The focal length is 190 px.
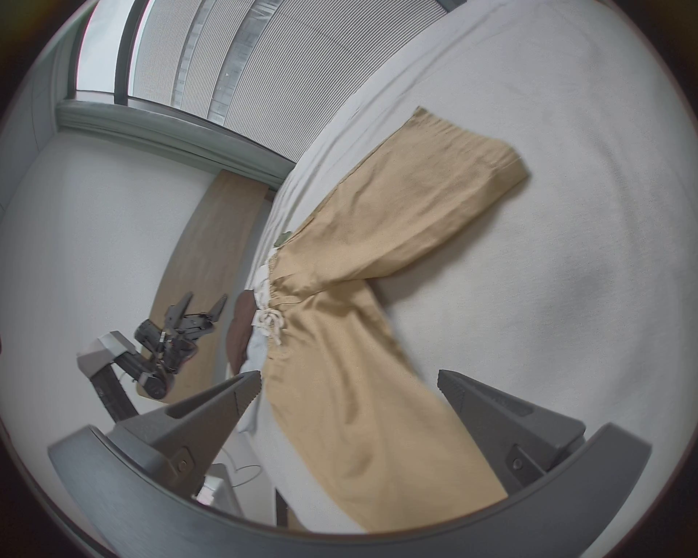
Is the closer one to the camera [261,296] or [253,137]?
[261,296]

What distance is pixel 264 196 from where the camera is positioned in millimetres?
1242

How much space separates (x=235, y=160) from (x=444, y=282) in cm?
145.8

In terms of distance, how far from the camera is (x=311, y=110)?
2.863ft

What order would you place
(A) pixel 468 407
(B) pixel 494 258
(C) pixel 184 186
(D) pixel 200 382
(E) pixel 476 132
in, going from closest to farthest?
(A) pixel 468 407 → (B) pixel 494 258 → (E) pixel 476 132 → (D) pixel 200 382 → (C) pixel 184 186

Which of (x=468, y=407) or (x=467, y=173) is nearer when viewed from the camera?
(x=468, y=407)

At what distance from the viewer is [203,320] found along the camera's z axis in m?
0.333

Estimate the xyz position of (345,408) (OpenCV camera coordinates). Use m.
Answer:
(-0.002, 0.127, 0.164)

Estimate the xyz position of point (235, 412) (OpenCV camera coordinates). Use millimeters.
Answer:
(-48, 57, 62)

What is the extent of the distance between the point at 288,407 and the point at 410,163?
0.403m

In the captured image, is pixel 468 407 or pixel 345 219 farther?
pixel 345 219

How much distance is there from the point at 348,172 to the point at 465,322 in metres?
0.345

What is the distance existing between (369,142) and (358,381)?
401 millimetres

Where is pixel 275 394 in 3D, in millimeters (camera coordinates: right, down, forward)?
(-136, 214, 303)

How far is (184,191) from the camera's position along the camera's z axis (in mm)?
961

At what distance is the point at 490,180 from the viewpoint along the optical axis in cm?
10.2

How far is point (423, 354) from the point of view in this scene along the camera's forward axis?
13.4 cm

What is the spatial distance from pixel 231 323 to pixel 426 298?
2.313 ft

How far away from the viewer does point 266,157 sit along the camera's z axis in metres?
1.065

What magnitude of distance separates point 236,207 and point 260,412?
1209mm

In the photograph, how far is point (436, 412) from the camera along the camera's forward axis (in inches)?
3.91

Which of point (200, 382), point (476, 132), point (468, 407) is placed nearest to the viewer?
point (468, 407)

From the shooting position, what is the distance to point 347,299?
0.672 ft
